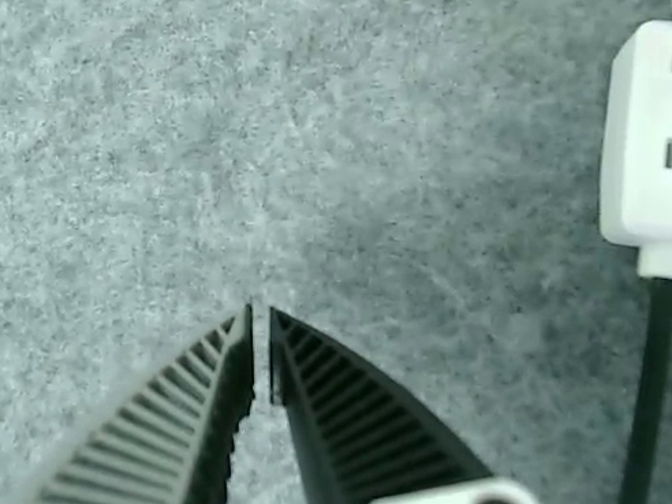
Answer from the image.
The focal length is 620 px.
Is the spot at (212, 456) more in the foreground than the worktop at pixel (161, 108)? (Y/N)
Y

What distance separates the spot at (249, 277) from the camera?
16.7 centimeters

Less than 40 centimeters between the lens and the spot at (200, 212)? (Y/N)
Y

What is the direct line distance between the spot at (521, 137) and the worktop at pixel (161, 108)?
10.0 centimeters

